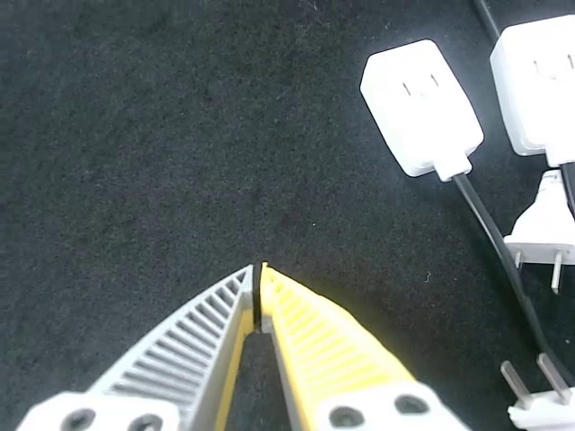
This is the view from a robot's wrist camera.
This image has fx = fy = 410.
Sanity check: how long is the plug at x=416, y=99 really? A rough figure will do.
The length of the plug at x=416, y=99 is about 5 cm.
